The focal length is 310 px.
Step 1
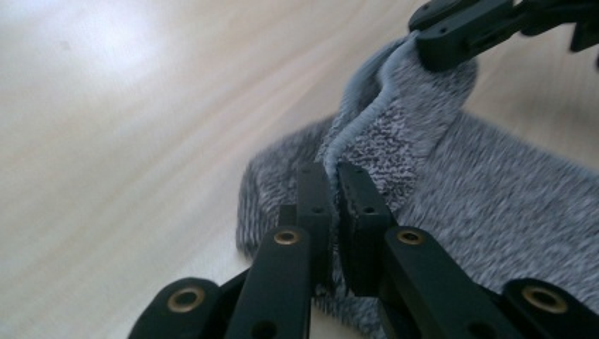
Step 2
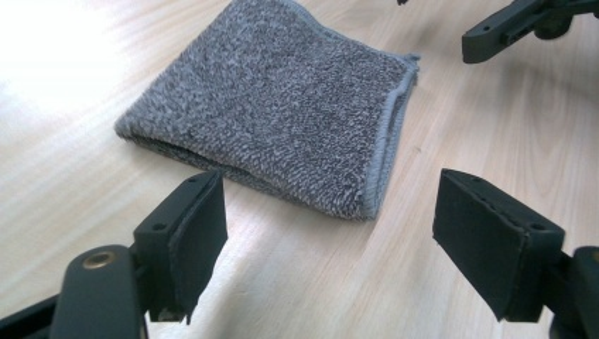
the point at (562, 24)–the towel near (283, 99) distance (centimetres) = 20.8
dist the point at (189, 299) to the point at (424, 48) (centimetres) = 27.2
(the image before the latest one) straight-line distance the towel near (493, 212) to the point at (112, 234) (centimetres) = 18.4
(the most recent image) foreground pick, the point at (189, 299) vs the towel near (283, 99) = point at (189, 299)
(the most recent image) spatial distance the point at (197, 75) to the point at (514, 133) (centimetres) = 22.1
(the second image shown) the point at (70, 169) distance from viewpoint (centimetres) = 15.1
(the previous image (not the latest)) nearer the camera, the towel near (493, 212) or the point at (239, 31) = towel near (493, 212)
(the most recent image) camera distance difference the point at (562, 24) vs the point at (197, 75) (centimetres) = 4.3
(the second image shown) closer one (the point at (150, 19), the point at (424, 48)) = point at (150, 19)
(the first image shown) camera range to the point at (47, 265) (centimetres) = 12.2
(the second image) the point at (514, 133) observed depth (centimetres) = 22.1
